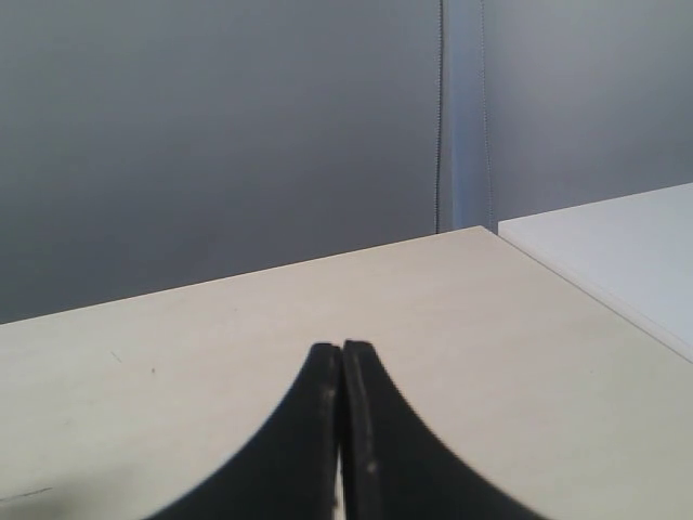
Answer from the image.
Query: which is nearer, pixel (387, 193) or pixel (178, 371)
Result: pixel (178, 371)
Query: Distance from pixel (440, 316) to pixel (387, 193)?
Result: 41.8 cm
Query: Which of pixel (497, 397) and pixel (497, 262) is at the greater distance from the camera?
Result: pixel (497, 262)
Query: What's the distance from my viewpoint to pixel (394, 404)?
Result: 8.9 cm
